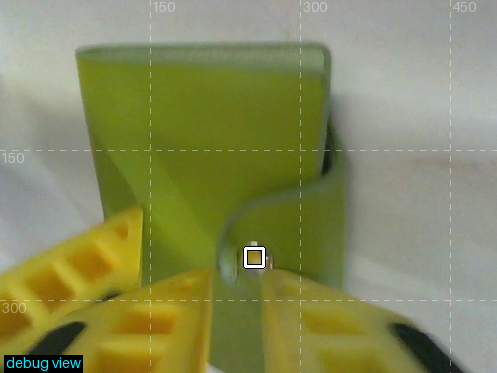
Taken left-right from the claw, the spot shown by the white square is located 0.4 cm to the right.
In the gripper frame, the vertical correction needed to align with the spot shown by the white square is 0.4 cm up.
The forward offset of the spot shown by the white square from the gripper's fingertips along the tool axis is 0.7 cm.
